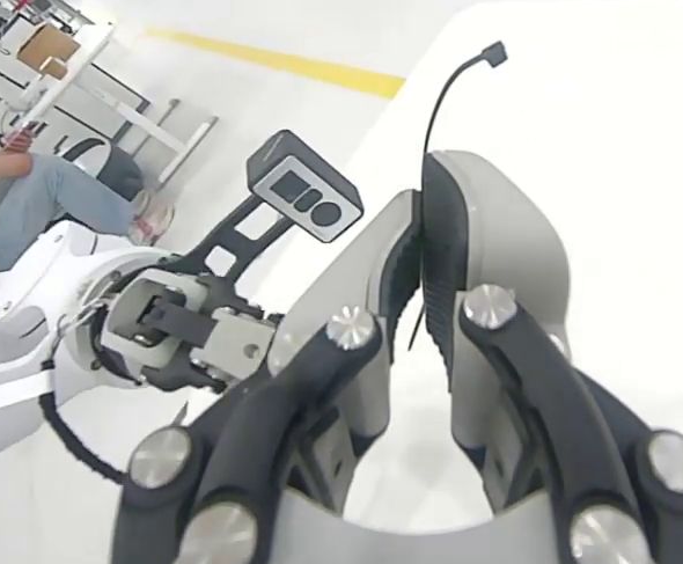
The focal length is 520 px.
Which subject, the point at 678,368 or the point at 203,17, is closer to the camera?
the point at 678,368

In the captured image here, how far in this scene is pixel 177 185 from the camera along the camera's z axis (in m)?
2.804

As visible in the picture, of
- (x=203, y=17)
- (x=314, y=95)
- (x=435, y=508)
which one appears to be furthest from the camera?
(x=203, y=17)

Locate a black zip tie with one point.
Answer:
(494,55)

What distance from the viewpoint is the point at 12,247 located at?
2.319m

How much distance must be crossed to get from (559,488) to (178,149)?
9.974 feet

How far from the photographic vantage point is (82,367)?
317 millimetres

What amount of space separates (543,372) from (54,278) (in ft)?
1.092

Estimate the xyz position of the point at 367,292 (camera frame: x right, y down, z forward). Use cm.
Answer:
(0.6, 0.1, 9.8)

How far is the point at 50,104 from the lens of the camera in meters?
2.460

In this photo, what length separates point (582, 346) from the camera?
0.349m

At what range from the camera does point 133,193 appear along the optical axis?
299.3 centimetres

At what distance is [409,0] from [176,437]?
8.004ft

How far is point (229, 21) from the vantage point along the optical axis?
3.521 metres

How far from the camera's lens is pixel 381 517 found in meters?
0.409

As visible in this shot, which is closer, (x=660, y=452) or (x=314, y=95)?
(x=660, y=452)

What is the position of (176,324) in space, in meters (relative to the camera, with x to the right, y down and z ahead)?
(-0.064, 0.014, 0.228)

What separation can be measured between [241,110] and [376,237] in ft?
9.234
